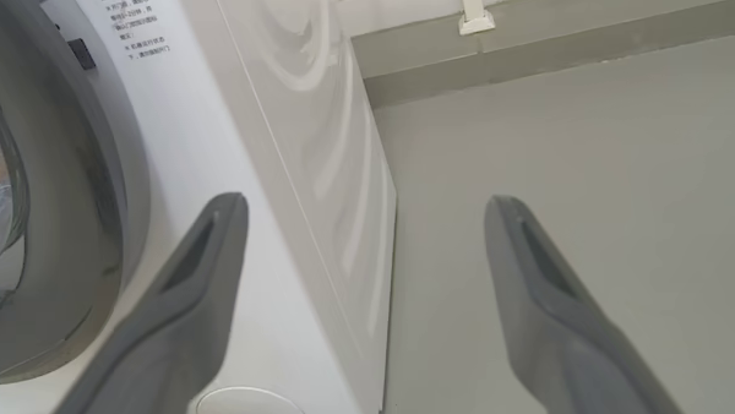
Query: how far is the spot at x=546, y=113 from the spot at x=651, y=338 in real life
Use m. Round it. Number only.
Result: 0.53
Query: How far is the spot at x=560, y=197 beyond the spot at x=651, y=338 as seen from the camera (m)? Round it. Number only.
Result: 0.23
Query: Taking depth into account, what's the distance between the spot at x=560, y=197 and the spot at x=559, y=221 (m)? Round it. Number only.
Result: 0.05
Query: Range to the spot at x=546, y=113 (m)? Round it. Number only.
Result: 1.10
